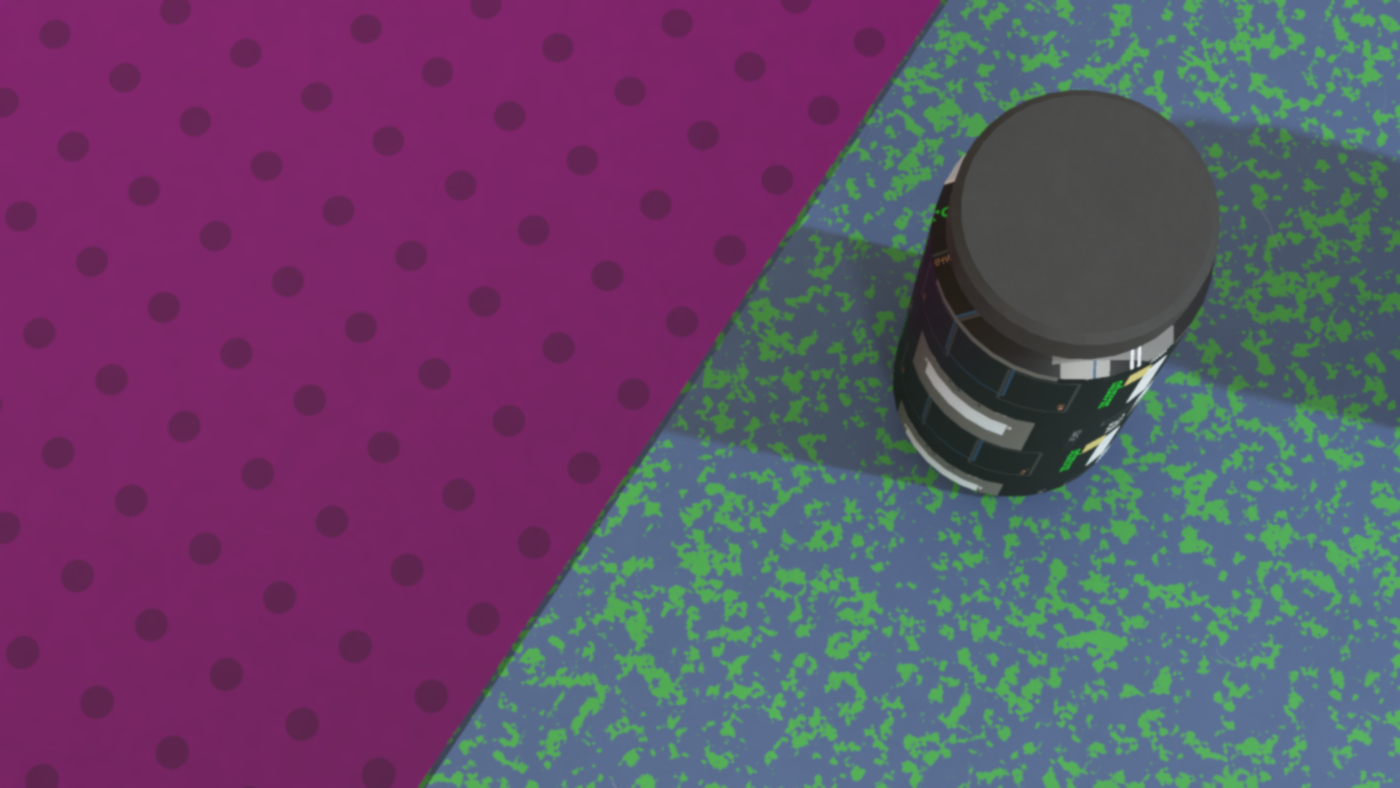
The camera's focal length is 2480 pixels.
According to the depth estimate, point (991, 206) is 52 centimetres from the camera.
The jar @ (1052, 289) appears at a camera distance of 51 centimetres.
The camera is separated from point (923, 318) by 57 centimetres.
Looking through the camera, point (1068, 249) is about 52 centimetres away.
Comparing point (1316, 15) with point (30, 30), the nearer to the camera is point (1316, 15).
